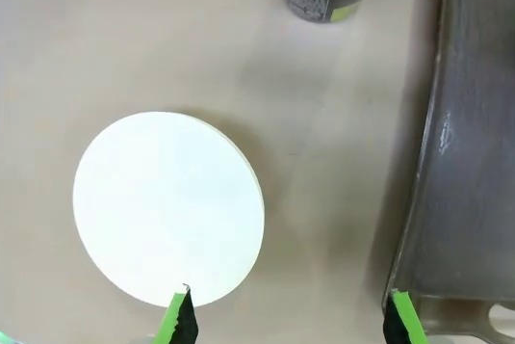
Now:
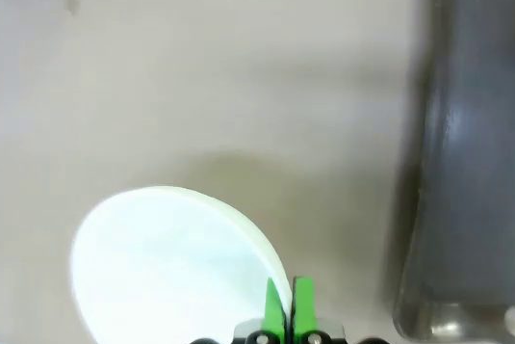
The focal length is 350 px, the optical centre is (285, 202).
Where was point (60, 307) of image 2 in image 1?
[36, 281]
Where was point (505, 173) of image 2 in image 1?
[497, 171]
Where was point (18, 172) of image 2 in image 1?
[8, 136]
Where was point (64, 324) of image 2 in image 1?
[40, 299]
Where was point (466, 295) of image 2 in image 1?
[452, 289]
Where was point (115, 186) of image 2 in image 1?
hidden
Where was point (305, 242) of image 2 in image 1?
[298, 224]
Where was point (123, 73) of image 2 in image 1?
[130, 40]
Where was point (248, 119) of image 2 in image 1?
[253, 96]
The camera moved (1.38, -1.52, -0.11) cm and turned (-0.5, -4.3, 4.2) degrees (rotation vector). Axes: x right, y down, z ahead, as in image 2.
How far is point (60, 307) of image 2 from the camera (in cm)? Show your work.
Same point in image 1: (36, 281)
Lens distortion: too large to triangulate
Depth by eye ≈ 27.6 cm
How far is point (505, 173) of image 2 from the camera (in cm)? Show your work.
Same point in image 1: (497, 171)
Lens distortion: too large to triangulate
Depth by eye ≈ 19.9 cm
